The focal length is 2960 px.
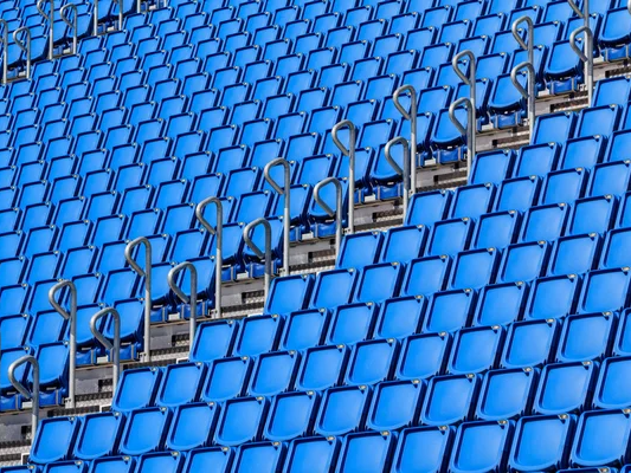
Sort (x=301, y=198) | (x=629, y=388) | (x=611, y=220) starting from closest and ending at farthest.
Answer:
(x=629, y=388)
(x=611, y=220)
(x=301, y=198)

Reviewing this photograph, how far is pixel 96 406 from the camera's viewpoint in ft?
56.4

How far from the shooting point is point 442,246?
16.4 meters

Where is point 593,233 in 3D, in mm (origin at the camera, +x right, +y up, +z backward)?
(1413, 15, -15012)

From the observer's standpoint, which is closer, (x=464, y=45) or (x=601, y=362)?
(x=601, y=362)

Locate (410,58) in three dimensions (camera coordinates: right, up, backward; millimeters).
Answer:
(719, 1353, -22451)

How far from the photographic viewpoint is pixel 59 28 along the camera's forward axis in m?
30.6

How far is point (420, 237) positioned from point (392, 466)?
12.7 feet

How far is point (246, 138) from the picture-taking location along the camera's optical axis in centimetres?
2213

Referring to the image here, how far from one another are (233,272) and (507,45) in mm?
3884

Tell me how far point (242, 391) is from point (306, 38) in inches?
398

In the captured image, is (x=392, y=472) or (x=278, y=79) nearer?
(x=392, y=472)

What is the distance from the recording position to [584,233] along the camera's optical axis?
1524cm

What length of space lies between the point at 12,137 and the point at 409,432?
13490 mm

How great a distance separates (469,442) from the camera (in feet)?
41.5

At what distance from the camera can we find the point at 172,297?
18.2m

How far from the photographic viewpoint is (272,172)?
20782 millimetres

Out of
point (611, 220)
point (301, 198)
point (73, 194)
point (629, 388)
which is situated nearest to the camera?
point (629, 388)

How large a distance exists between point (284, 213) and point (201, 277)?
0.68 metres

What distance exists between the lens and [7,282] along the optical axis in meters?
20.9

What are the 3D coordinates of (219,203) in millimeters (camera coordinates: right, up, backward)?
(-576, 196, -17767)

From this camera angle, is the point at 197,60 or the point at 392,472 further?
the point at 197,60

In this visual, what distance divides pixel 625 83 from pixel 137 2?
12605mm
